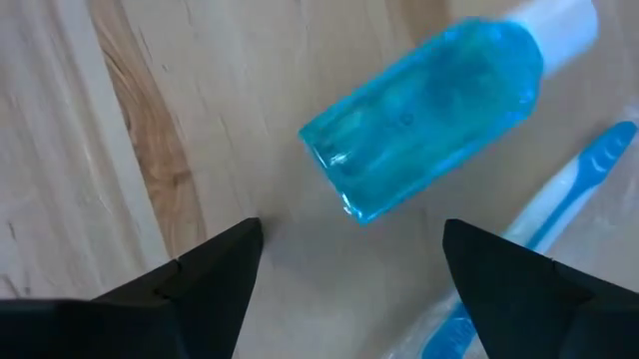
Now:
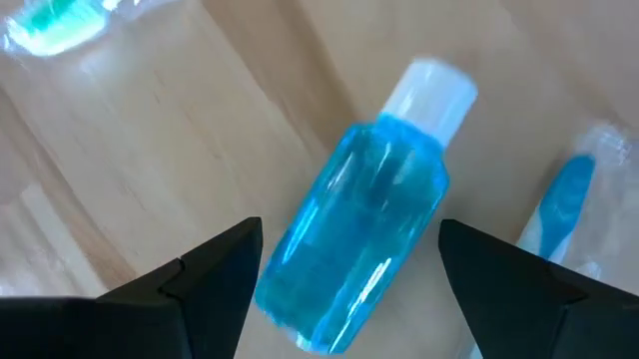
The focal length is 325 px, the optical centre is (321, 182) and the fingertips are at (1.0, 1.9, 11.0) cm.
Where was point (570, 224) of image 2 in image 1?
[602, 176]
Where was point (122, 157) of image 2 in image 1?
out of view
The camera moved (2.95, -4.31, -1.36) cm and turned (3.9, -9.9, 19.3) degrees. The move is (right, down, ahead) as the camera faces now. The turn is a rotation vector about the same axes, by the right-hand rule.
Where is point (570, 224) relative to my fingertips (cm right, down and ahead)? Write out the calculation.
Match in image 1: (602, 176)
Lens distortion: small
Without the rotation = (602, 176) rotated by (-3.9, 9.9, -19.3) degrees = (695, 79)
Parallax in y = 79 - 224 = -145 px
Pixels from centre = 79 - 182 = -103 px
Depth = (focal length * move down - pixels from centre * move ahead) / parallax = (325 * (-4.31) - (-103) * (-1.36)) / (-145) = (-1400.75 - 140.08) / (-145) = -1540.83 / (-145) = 10.6 cm
Right of the camera: about 8.3 cm
Down from the camera: about 1.4 cm
Offset = (right, down, depth) - fingertips = (8.3, 1.4, 10.6) - (1.0, 1.9, 11.0) = (7.3, -0.5, -0.4) cm
Would the fingertips close on that exact spot? no
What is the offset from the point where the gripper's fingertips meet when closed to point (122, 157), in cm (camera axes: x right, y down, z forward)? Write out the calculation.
Match in image 1: out of view, so can't triangulate
Depth by eye: about 12.2 cm
Right of the camera = (x - centre x) * depth / focal length = (122 - 321) * 12.2 / 325 = -7.5 cm
Down from the camera = (y - centre y) * depth / focal length = (157 - 182) * 12.2 / 325 = -0.9 cm
Offset = (right, down, depth) - fingertips = (-7.5, -0.9, 12.2) - (1.0, 1.9, 11.0) = (-8.5, -2.8, 1.2) cm
Would the fingertips close on that exact spot? no
